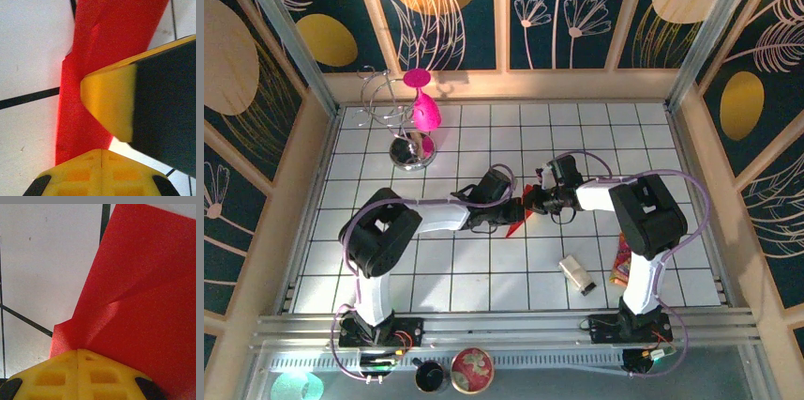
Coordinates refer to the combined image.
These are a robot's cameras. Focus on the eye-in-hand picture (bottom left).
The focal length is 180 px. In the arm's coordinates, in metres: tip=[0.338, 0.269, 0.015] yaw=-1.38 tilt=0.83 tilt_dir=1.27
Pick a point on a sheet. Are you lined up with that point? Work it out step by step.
Sheet: pixel (155, 296)
Going straight down, the gripper lands at: (81, 356)
Gap right in the image ≈ 0.039 m
Gap up in the image ≈ 0.036 m
Image right, in the arm's axes = (cos(yaw), sin(yaw)) = (cos(-1.38), sin(-1.38)) = (0.190, -0.982)
Image up, in the arm's axes = (-sin(yaw), cos(yaw)) = (0.982, 0.190)
Move = gap right · image right + gap up · image up = 0.039 · (0.190, -0.982) + 0.036 · (0.982, 0.190) = (0.043, -0.031) m
Goal = tip + move = (0.338, 0.269) + (0.043, -0.031) = (0.381, 0.238) m
Distance to move = √(0.043² + (-0.031)²) = 0.053 m
Lined up (within 0.02 m)? 0.053 ≥ 0.02, so no
